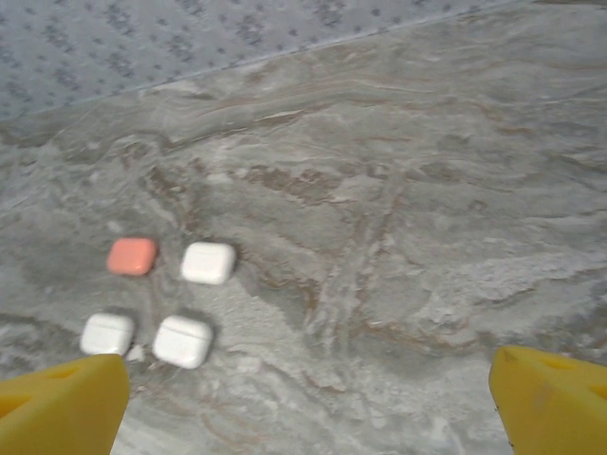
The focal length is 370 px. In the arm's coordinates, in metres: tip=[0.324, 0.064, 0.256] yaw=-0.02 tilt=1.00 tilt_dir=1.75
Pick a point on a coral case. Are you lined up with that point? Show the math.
Coral case: at (131, 257)
Going straight down, the gripper lands at: (399, 412)
Error right in the image ≈ -0.279 m
Error up in the image ≈ 0.165 m
Image right, in the arm's axes = (cos(yaw), sin(yaw)) = (cos(-0.02), sin(-0.02)) = (1.000, -0.020)
Image up, in the arm's axes = (-sin(yaw), cos(yaw)) = (0.020, 1.000)
Move = error right × image right + error up × image up = -0.279 × (1.000, -0.020) + 0.165 × (0.020, 1.000) = (-0.276, 0.171) m
Goal = tip + move = (0.324, 0.064) + (-0.276, 0.171) = (0.048, 0.235) m
Length of the move = √((-0.276)² + 0.171²) = 0.325 m
Lined up (within 0.02 m)? 0.325 ≥ 0.02, so no
